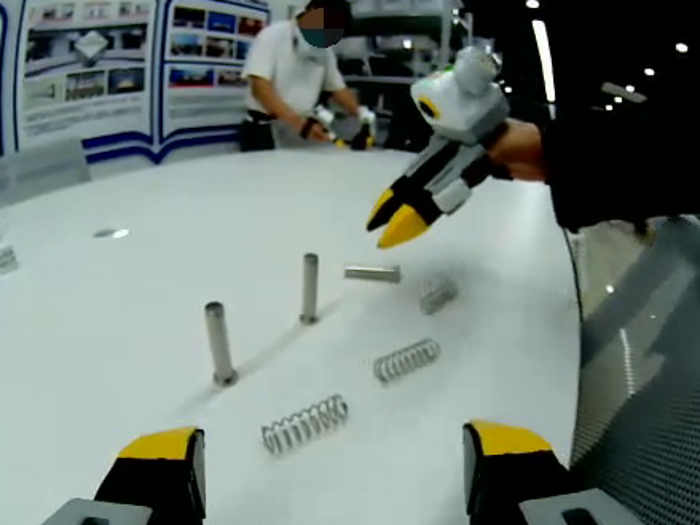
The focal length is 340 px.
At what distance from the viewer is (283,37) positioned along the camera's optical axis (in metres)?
1.226

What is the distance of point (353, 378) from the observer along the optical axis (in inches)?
8.77

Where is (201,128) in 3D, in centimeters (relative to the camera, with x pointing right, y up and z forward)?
(-112.7, 104.8, 228.8)

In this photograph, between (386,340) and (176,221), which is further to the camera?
(176,221)

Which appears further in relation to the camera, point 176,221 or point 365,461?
point 176,221

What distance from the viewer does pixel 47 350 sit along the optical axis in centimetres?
18.8

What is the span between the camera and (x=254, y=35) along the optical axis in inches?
91.06

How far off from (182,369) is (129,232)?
13.10 inches

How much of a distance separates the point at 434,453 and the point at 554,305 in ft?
0.858

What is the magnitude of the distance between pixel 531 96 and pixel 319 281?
16.123 ft

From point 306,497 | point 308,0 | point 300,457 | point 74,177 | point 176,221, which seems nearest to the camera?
point 306,497

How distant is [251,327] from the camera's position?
263mm

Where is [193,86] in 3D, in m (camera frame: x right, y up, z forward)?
(-1.139, 1.326, 2.086)

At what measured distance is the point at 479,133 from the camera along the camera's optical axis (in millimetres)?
269

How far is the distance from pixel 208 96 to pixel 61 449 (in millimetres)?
2683

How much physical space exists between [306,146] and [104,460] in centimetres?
162.3

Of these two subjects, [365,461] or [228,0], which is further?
[228,0]

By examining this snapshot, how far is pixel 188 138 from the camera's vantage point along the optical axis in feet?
7.309

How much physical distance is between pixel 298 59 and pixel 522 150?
1.351 m

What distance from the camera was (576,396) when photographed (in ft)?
0.685

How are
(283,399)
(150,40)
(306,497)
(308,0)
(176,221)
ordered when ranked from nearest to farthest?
(306,497), (283,399), (176,221), (150,40), (308,0)

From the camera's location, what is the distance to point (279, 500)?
0.134m

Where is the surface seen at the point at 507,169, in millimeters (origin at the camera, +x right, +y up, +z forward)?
(156, 91, 299)
